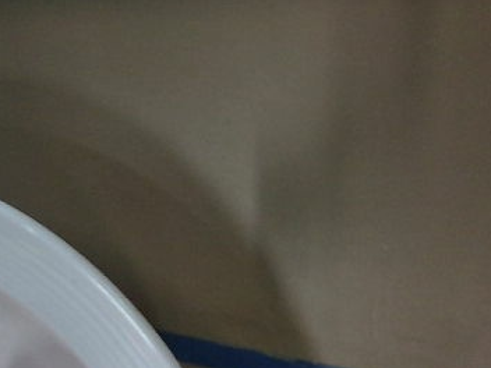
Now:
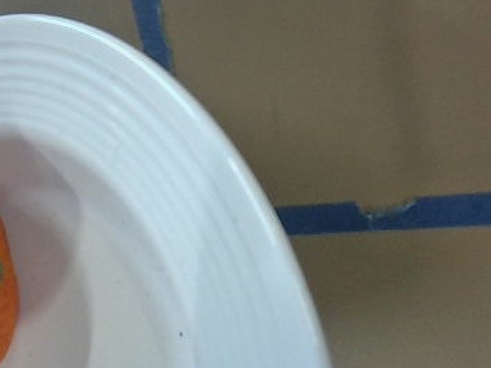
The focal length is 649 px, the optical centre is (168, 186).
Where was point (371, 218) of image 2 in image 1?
hidden
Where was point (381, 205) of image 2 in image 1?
hidden
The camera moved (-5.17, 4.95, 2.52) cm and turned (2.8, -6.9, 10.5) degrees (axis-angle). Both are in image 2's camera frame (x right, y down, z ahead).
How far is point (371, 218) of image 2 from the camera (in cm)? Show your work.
In image 1: hidden, so can't triangulate
Estimated depth ≈ 18.7 cm
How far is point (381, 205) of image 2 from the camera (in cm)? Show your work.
In image 1: hidden, so can't triangulate
Estimated depth ≈ 18.5 cm
